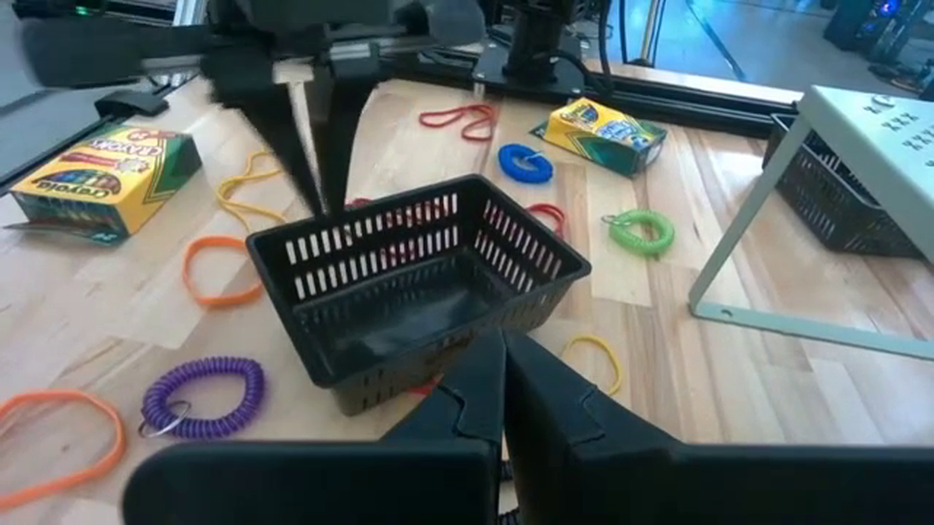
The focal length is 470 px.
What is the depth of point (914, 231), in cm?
15.4
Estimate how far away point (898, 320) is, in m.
0.335
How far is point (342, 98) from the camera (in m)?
0.223
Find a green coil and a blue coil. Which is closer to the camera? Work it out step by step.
Green coil: pixel (639, 231), depth ≈ 38.2 cm
Blue coil: pixel (527, 161), depth ≈ 43.8 cm
Depths: 38.2 < 43.8
Closer to the camera: green coil
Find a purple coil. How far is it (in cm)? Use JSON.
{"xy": [205, 397], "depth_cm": 24.0}
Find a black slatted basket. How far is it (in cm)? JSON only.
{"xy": [416, 292], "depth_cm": 30.9}
